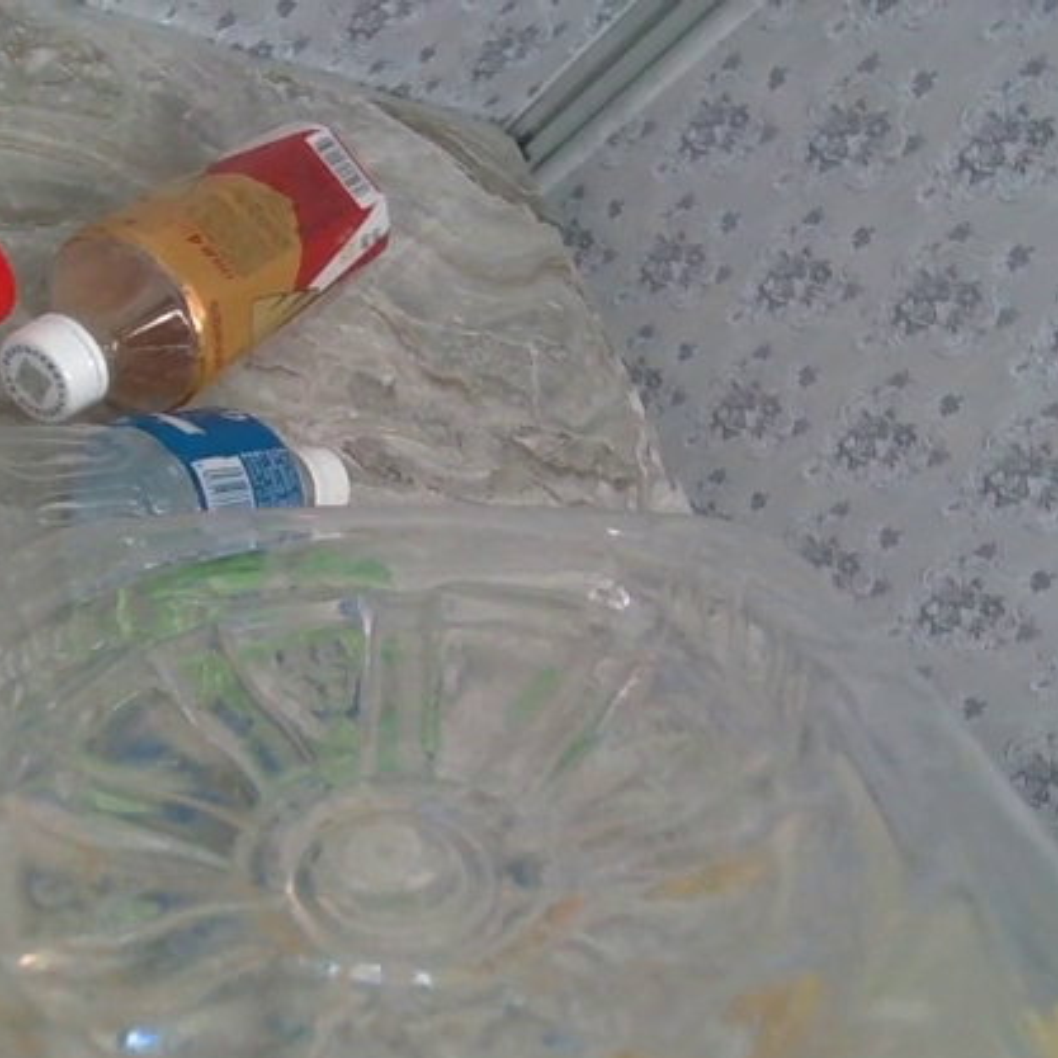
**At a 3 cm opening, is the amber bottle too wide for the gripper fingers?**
yes

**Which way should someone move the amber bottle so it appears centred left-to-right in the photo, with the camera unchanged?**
right

